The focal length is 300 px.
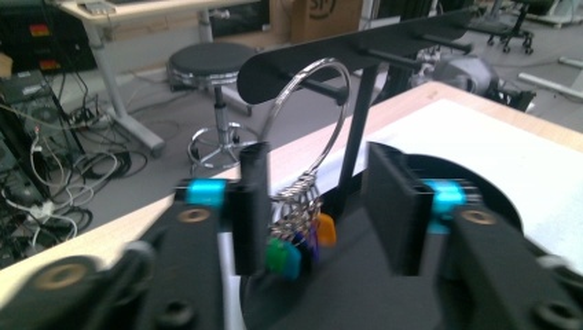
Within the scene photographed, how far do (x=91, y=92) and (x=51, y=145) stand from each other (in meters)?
0.755

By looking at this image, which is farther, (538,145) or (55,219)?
(55,219)

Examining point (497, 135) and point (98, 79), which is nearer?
point (497, 135)

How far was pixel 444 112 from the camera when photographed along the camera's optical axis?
511mm

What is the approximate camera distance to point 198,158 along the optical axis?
134.3 cm

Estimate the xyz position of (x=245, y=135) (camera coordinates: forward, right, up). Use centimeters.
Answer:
(152.8, -23.7, 15.1)

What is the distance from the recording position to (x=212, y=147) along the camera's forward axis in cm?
142.9

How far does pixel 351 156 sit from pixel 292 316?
14.3 centimetres

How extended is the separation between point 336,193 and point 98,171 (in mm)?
1348

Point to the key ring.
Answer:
[307, 129]

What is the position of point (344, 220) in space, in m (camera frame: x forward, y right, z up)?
(0.316, 0.056, -0.059)

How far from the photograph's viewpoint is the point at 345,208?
32.9 centimetres

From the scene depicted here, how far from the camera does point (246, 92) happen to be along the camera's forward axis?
0.143 m

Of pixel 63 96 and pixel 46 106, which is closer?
pixel 46 106

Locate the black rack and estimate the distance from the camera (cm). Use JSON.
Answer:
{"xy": [358, 52], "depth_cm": 18.3}

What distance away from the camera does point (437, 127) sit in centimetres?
47.3

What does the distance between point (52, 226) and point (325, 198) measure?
3.823 feet

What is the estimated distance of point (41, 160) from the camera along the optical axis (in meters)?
1.213

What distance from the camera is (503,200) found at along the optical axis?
1.019 feet
